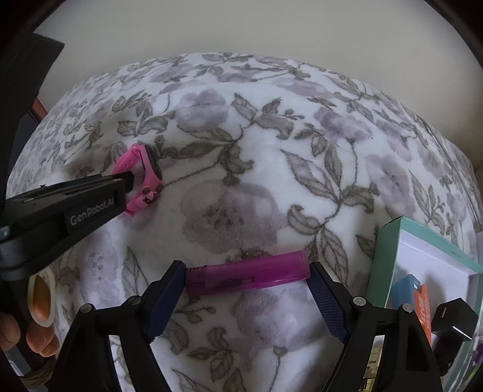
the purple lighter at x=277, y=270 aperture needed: 0.018 meters
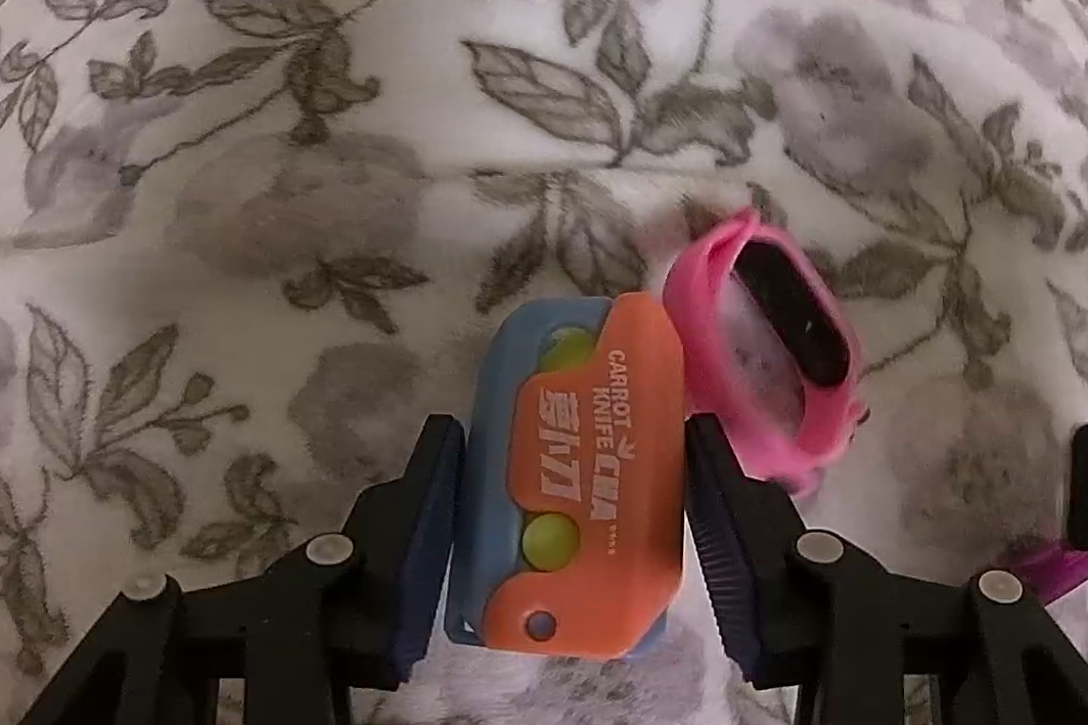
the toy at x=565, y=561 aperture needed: 0.038 meters
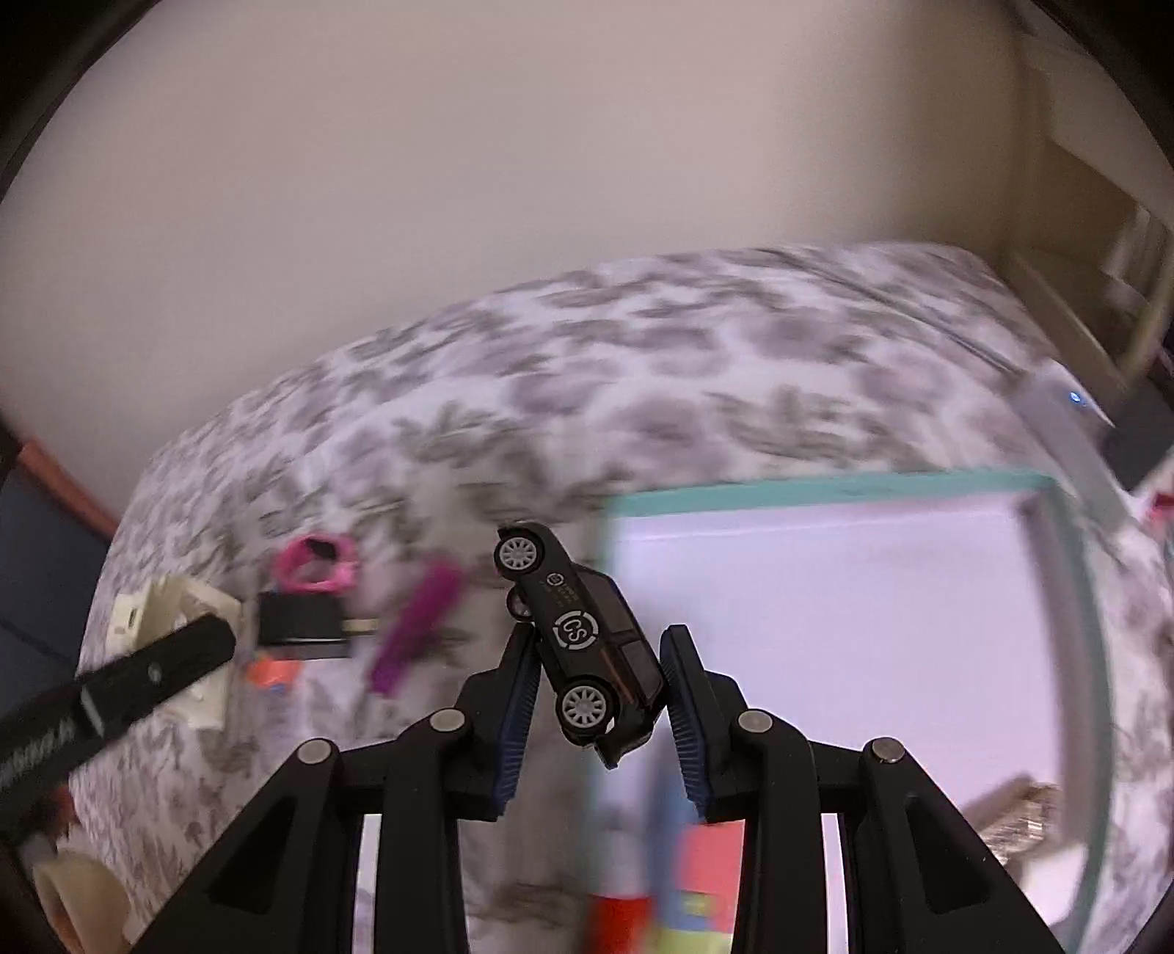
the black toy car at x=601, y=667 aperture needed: 0.025 meters
